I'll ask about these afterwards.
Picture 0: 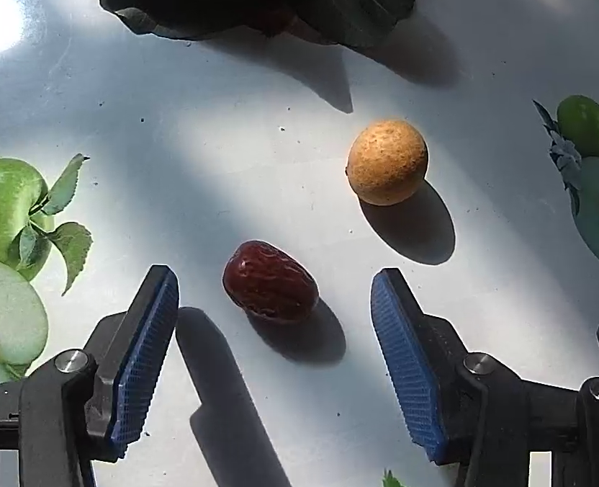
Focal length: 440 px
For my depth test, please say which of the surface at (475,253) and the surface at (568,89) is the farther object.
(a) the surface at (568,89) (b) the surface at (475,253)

a

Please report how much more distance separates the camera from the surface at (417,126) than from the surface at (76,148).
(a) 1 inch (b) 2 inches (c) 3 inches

a

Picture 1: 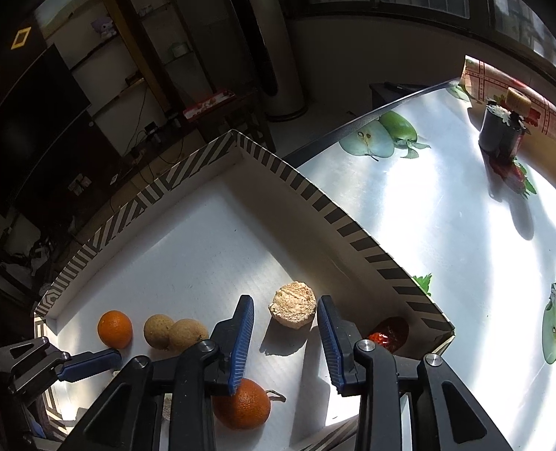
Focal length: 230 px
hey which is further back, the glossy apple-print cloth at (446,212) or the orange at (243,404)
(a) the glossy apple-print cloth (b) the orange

a

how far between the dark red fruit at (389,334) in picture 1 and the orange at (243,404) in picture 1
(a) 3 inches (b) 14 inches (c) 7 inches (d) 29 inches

a

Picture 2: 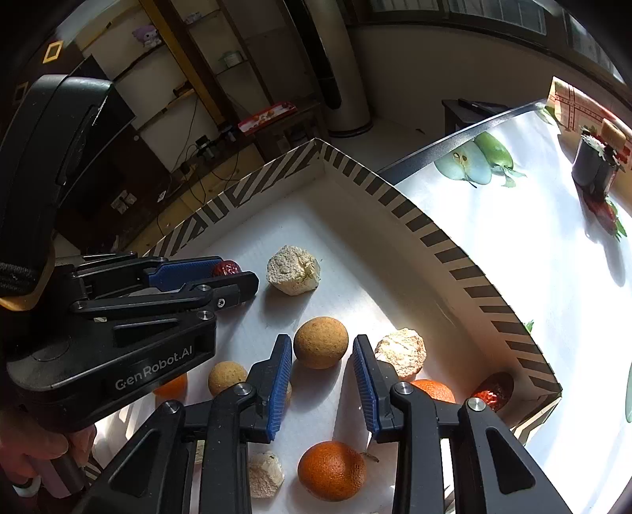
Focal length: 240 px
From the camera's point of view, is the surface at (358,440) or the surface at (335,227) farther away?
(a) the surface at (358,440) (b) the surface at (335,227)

b

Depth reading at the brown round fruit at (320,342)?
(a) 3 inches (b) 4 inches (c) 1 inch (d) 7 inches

b

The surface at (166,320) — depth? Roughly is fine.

3 inches

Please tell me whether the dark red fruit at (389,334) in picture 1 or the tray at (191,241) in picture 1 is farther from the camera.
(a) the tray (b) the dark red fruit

a

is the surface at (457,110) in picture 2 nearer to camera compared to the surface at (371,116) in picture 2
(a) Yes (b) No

a

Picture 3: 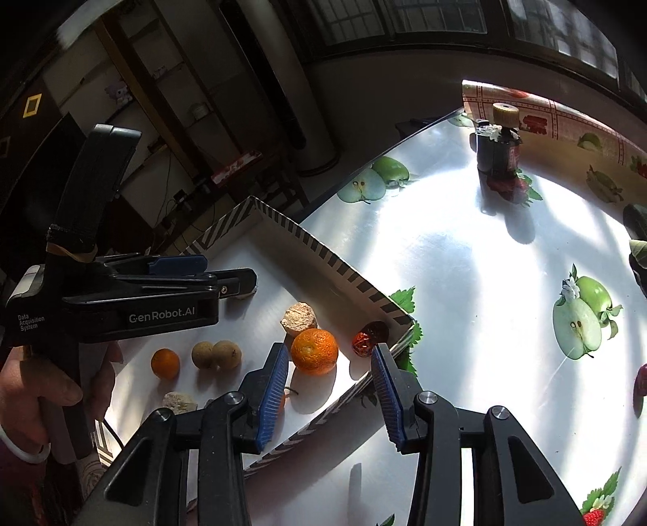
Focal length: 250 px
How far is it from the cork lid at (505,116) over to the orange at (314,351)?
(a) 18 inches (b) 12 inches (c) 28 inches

b

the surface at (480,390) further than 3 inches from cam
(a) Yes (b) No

a

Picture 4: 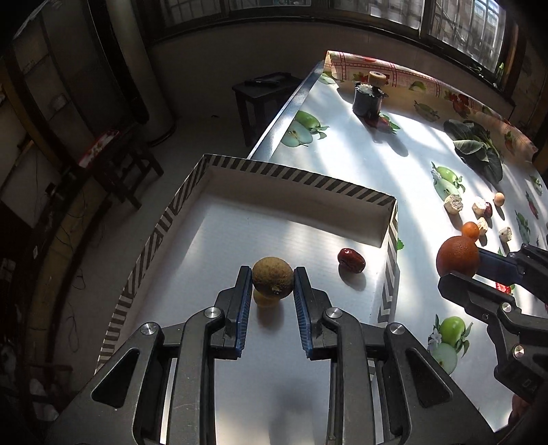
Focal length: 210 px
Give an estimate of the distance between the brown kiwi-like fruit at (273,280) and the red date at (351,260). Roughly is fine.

4 inches

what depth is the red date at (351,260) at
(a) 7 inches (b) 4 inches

a

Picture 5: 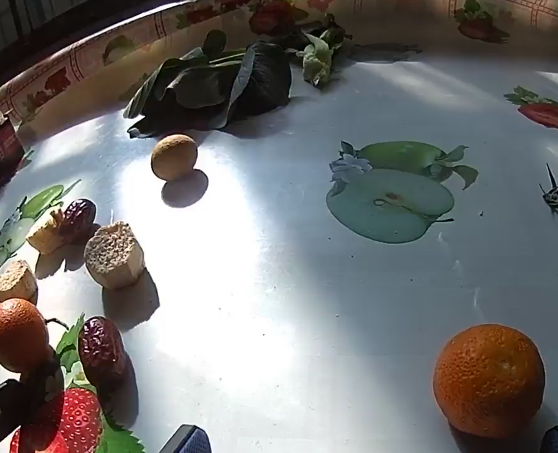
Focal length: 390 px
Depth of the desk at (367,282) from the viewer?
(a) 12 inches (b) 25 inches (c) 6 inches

c

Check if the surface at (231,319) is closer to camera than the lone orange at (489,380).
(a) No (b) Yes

a

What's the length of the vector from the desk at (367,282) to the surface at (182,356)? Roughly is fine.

3 inches

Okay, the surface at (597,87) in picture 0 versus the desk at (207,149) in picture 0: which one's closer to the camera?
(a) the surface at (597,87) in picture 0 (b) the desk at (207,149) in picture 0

b

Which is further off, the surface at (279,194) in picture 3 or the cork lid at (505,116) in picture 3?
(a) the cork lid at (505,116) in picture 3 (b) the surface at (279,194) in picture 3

b

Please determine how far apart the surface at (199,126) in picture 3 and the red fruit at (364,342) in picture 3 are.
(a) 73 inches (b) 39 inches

a

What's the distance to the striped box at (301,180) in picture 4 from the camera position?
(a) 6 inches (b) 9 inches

b

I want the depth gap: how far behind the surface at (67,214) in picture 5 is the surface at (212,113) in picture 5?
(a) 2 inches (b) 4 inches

b

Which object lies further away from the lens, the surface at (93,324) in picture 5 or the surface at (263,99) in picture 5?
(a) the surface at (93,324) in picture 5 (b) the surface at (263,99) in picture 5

b

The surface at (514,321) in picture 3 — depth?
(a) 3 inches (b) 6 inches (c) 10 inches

b

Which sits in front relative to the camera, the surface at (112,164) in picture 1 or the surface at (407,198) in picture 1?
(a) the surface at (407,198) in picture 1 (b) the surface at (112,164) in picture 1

a

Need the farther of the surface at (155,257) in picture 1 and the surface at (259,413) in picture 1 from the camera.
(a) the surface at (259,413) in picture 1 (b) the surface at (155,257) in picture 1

b

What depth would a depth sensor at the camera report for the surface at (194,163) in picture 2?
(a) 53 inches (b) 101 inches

a

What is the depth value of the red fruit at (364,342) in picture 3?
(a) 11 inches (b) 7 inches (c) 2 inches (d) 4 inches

b

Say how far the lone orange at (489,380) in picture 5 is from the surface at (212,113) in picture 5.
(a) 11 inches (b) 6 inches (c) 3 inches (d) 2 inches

a

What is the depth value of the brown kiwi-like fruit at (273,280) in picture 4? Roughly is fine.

4 inches

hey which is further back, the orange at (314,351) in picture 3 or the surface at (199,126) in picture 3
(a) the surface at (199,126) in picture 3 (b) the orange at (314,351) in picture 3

a

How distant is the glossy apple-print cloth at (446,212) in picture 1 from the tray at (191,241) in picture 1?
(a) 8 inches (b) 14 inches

a

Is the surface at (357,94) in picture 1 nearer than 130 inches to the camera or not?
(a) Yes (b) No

a

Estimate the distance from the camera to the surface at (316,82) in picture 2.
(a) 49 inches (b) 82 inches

a

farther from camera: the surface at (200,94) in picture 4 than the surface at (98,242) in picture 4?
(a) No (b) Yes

b

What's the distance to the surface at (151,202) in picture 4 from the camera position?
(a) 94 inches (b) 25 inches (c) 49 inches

c

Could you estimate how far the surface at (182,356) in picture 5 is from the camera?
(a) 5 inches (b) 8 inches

a

